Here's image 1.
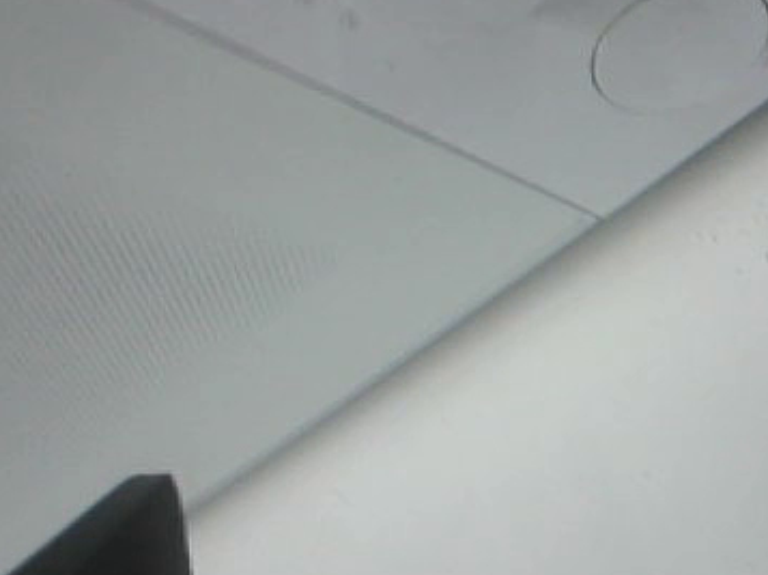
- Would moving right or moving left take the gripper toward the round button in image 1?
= right
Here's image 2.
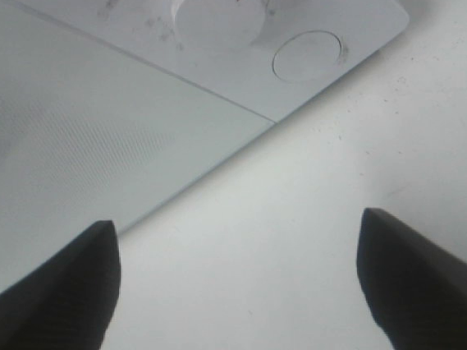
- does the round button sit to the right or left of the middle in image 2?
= right
